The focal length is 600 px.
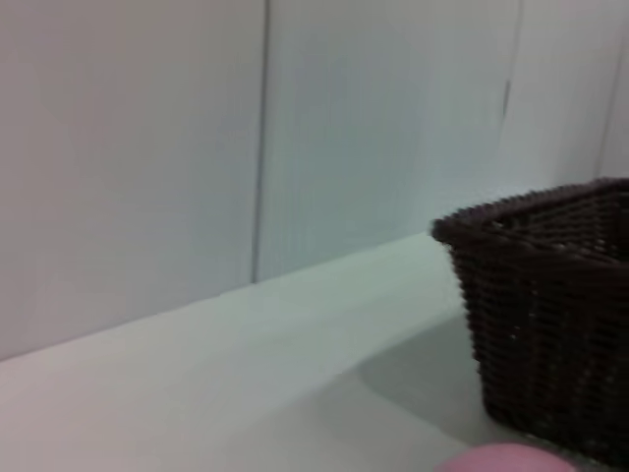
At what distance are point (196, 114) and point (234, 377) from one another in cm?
20.9

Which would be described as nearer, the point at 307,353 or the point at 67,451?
the point at 67,451

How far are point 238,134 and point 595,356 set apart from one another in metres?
0.324

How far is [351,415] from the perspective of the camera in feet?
1.333

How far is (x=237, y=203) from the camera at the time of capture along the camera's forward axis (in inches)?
21.28

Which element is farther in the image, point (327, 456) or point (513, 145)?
point (513, 145)

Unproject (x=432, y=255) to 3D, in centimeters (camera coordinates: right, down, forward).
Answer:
(15.1, 2.0, 72.4)

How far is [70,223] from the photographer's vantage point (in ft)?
1.429

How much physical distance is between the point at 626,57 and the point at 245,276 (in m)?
0.850

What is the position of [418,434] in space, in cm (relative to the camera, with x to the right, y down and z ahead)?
(7.2, 12.8, 39.4)

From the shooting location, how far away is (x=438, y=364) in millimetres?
483

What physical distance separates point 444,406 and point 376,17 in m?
0.376

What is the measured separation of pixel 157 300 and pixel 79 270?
78 mm

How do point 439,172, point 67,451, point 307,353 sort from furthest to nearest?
point 439,172, point 307,353, point 67,451

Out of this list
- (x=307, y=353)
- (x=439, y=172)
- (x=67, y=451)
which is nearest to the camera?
(x=67, y=451)

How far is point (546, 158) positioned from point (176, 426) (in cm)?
78.1

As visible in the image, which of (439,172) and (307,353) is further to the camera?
(439,172)

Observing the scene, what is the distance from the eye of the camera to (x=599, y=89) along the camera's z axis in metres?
1.016

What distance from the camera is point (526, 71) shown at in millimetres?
826

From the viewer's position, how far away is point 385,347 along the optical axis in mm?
499

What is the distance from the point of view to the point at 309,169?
0.591 metres

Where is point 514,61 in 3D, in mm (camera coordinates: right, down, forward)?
(272, -234, 796)

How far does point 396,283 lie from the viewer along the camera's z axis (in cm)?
63.1
